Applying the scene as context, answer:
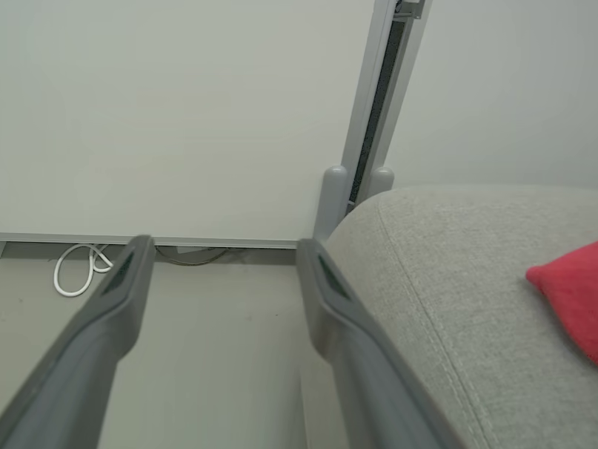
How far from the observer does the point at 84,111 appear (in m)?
0.522

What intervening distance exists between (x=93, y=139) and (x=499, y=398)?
0.605 meters

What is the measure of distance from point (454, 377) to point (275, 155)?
0.473 meters

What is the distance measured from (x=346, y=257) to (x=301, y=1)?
1.207 feet

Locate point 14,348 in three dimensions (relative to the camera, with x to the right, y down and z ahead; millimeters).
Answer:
(-459, 203, 506)

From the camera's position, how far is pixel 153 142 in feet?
1.868

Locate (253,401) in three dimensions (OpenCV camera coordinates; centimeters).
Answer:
(-6.7, 26.0, 52.2)

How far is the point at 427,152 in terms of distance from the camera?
662 millimetres

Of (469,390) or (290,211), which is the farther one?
(290,211)

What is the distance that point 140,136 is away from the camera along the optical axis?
0.560 meters

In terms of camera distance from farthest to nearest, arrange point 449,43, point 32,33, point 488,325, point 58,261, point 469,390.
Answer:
1. point 58,261
2. point 449,43
3. point 32,33
4. point 488,325
5. point 469,390

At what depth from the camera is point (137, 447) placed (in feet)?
1.427

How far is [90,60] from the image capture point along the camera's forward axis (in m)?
0.484

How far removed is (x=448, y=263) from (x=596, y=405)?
11.3 centimetres

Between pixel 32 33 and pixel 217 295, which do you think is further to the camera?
pixel 217 295

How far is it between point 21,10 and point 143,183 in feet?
0.999

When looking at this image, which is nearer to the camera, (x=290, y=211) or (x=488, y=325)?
(x=488, y=325)

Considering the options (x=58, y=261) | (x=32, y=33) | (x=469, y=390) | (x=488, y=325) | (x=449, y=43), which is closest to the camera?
(x=469, y=390)

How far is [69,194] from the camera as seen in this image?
0.593m

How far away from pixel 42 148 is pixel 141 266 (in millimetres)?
611

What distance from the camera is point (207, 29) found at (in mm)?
494

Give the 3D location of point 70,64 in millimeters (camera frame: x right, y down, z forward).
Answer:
(-335, -239, 481)

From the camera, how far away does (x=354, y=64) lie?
55.8cm
